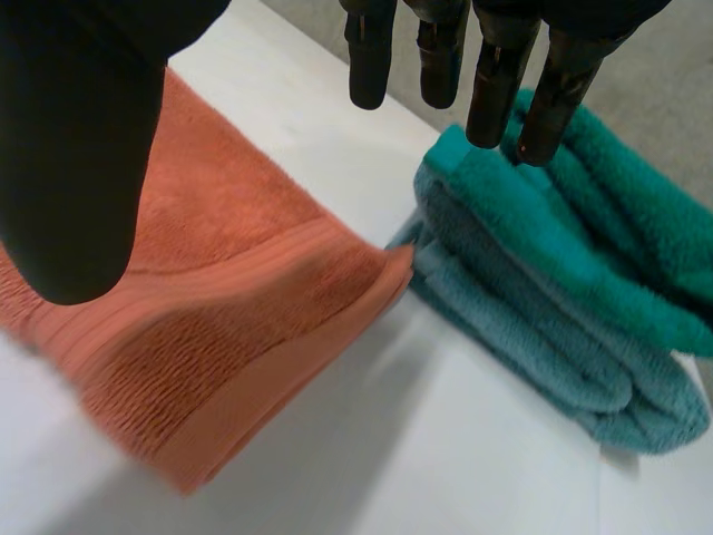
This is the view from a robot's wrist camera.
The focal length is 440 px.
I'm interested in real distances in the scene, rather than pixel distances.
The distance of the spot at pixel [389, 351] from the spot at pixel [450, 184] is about 4 in.
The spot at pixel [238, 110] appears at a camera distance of 14 in.
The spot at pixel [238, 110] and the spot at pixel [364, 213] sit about 5 in from each other.
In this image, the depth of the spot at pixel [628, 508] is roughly 10 in.
